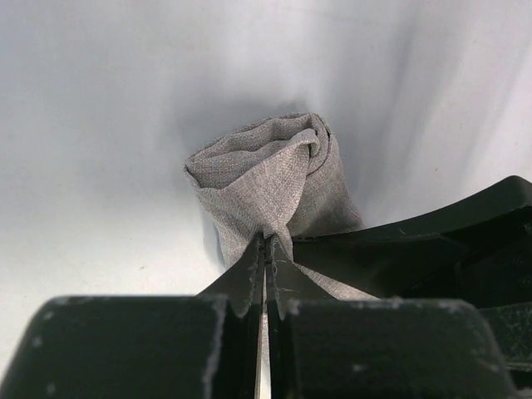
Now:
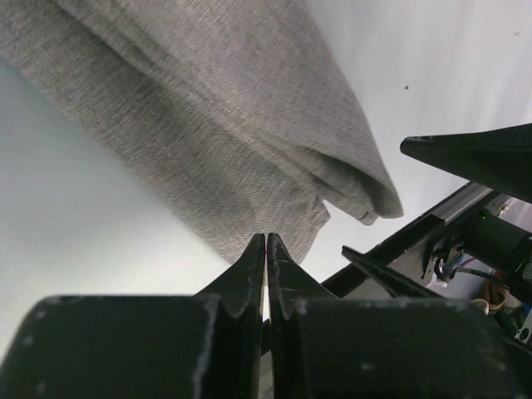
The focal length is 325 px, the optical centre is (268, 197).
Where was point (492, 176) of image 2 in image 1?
moved
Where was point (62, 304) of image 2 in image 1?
on the gripper
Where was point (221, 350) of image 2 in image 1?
on the gripper
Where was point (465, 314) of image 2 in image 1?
on the gripper
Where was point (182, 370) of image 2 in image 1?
on the gripper
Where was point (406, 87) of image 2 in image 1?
hidden
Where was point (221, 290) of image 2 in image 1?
on the gripper
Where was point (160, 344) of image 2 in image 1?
on the gripper
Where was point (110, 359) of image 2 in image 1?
on the gripper
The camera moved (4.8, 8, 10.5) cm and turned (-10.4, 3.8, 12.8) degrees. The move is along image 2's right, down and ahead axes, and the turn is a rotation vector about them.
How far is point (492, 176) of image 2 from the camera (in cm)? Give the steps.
In image 1: it moved, so can't triangulate
Depth ≈ 15.6 cm
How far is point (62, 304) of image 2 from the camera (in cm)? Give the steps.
In image 1: it moves with the camera, so can't triangulate
Depth ≈ 3.4 cm
